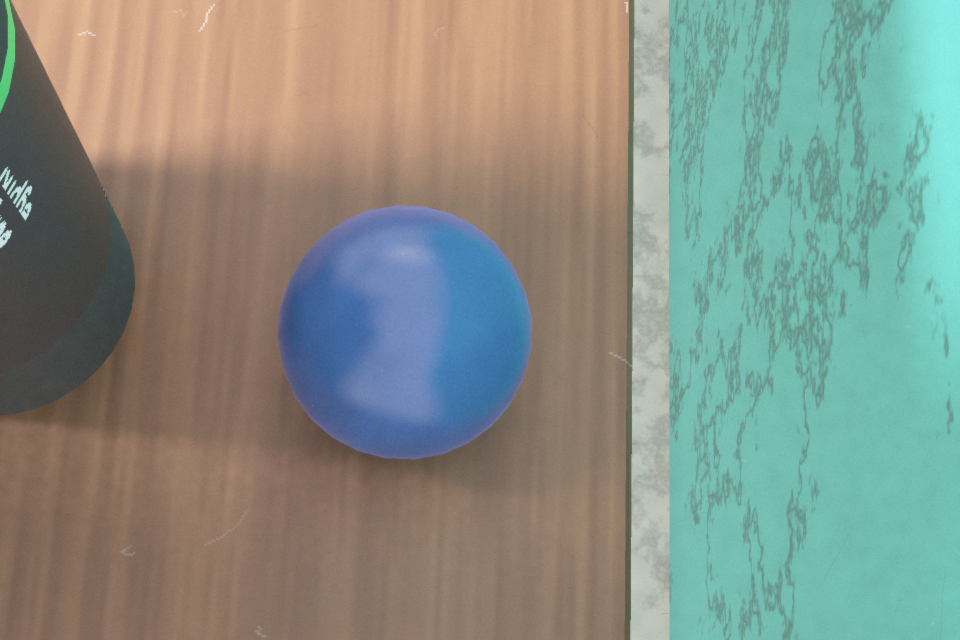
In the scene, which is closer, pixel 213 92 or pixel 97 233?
pixel 97 233

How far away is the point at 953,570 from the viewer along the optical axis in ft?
1.903

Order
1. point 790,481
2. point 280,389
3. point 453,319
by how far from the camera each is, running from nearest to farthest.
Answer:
point 453,319
point 280,389
point 790,481

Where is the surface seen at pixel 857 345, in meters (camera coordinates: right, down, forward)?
(0.183, 0.012, 0.718)

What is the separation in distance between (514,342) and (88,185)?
0.365ft

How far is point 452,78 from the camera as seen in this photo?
1.473 ft

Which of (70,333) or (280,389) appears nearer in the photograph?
(70,333)

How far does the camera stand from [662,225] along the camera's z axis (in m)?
1.261

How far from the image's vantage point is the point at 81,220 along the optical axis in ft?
1.155

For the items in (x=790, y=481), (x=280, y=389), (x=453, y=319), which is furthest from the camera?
(x=790, y=481)

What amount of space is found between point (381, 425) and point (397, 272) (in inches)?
1.51

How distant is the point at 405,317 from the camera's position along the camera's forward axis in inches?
14.08

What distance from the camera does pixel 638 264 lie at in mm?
1249

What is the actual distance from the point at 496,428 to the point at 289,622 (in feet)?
0.257

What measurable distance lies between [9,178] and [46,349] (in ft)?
0.284

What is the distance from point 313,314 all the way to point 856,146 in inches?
17.48

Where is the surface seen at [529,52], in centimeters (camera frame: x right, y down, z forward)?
(1.5, -8.2, 45.3)

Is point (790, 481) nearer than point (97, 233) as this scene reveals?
No

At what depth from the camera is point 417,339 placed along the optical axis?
1.173 feet

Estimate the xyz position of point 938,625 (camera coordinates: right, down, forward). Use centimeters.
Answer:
(18.4, 12.2, 59.3)

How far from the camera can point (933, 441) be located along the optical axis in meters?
0.609

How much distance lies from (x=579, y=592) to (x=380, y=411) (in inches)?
3.37

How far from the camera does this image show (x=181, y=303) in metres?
0.424
